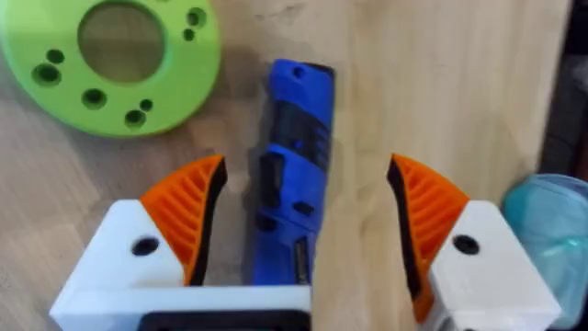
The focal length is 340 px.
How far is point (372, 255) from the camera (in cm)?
34.7
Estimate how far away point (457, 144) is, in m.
0.367
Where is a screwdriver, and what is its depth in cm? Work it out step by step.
Position in the image: (293, 175)
Edges: (259, 171), (326, 179)
Span in the image = √((326 - 259)² + (179 - 171)²) = 67 px
Actual span ≈ 4.5 cm
Depth = focal length · actual span / span in the image = 340 · 4.5 / 67 = 22.8 cm
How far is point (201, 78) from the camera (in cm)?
18.4
